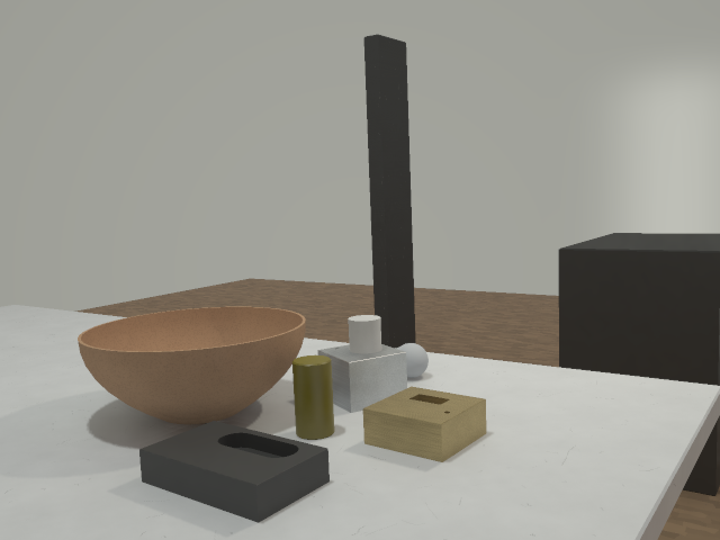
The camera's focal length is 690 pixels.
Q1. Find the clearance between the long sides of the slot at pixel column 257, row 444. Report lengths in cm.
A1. 3.2 cm

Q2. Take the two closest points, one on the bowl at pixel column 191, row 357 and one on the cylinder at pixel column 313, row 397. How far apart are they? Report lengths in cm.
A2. 2.1 cm

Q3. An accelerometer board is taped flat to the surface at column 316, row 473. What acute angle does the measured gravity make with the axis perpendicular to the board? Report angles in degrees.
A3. 90°

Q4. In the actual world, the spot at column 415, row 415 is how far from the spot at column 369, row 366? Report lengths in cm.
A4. 13.9 cm

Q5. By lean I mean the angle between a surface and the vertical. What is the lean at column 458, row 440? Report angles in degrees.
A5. 0°

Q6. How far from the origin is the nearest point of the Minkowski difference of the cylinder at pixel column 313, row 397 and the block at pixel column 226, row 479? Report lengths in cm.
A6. 6.3 cm

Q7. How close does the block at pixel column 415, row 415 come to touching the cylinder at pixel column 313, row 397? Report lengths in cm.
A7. 4.0 cm

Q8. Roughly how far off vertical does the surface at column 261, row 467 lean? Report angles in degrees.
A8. 90°

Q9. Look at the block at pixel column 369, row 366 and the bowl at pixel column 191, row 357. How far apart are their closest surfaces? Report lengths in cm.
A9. 2.4 cm

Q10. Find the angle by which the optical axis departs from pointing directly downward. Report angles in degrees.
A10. 83°

